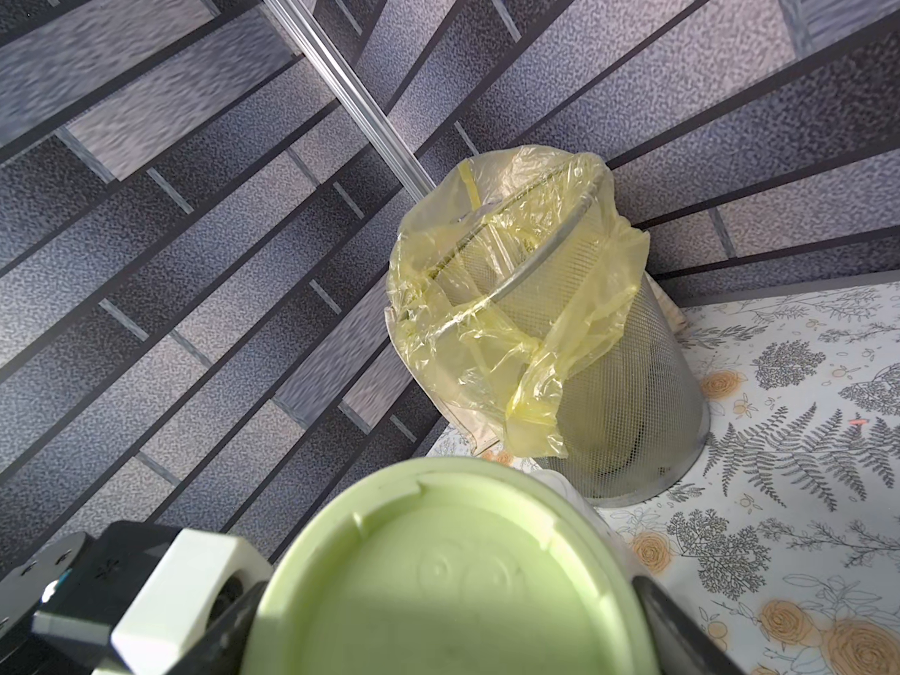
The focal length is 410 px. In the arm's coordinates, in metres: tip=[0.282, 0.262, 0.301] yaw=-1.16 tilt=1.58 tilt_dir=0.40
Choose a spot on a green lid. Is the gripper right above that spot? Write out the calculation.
Green lid: pixel (450, 610)
Where the gripper would land: (448, 602)
Gap right in the picture ≈ 0.004 m
Gap up in the picture ≈ -0.007 m
Picture right, in the arm's axes = (cos(yaw), sin(yaw)) = (cos(-1.16), sin(-1.16)) = (0.399, -0.917)
Picture up, in the arm's axes = (-sin(yaw), cos(yaw)) = (0.917, 0.399)
Move = gap right × picture right + gap up × picture up = 0.004 × (0.399, -0.917) + (-0.007) × (0.917, 0.399) = (-0.005, -0.006) m
New position = tip + move = (0.282, 0.262) + (-0.005, -0.006) = (0.277, 0.256) m
Distance to move = √((-0.005)² + (-0.006)²) = 0.008 m
Lined up (within 0.02 m)? 0.008 < 0.02, so yes
